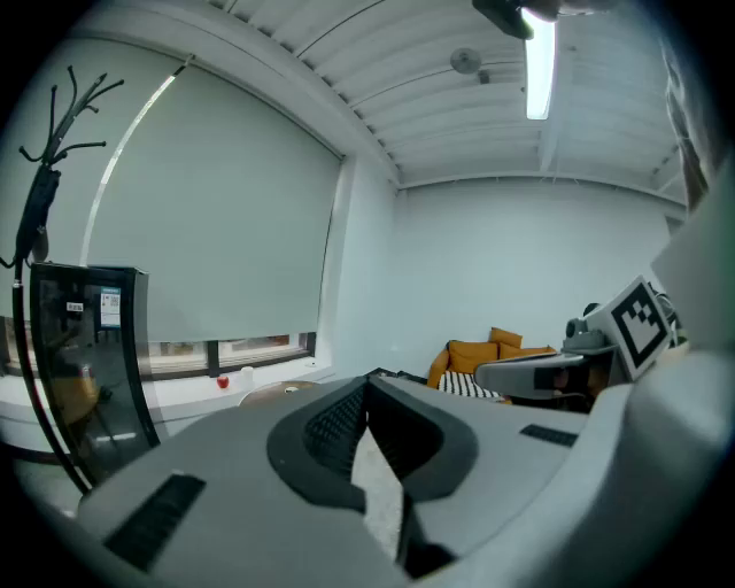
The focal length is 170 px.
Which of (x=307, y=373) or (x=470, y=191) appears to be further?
(x=470, y=191)

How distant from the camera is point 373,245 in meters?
1.98

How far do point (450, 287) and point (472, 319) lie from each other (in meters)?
0.47

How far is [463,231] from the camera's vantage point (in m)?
1.96

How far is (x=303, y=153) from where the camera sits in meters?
1.27

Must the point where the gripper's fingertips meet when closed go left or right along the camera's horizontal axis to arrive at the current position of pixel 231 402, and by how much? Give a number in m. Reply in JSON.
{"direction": "left", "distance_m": 0.823}

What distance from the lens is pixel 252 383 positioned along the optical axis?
973 mm

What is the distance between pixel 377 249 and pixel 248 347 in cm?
173.5

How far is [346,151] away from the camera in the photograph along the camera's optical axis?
1.60m

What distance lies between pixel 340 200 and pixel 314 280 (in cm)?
86.4

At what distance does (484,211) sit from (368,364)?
2.43 metres

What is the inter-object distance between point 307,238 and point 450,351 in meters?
1.88

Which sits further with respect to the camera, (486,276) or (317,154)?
(486,276)

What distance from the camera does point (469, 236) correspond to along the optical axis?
1921mm

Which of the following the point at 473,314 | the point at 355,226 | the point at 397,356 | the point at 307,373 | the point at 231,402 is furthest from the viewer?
the point at 397,356

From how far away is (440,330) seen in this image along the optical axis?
6.688 feet

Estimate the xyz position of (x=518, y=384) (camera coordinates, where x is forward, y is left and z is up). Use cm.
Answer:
(11.8, -13.8, -8.3)

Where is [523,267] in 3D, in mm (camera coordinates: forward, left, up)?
(1586, -1788, 312)

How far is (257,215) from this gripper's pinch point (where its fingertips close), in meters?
1.38

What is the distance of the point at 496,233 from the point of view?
5.745 ft

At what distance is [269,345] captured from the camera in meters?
1.63

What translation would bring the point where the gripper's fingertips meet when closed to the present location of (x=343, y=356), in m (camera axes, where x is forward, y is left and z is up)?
(1.569, 0.241, -0.577)

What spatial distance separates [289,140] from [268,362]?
6.280ft

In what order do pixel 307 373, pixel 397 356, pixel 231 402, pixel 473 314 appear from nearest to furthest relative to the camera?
pixel 231 402 < pixel 307 373 < pixel 473 314 < pixel 397 356

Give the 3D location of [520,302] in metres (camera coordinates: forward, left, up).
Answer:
(1.582, -1.732, -0.096)

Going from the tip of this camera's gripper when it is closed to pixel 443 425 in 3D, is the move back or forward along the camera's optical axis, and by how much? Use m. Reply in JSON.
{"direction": "back", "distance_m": 0.058}

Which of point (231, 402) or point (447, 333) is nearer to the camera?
point (231, 402)
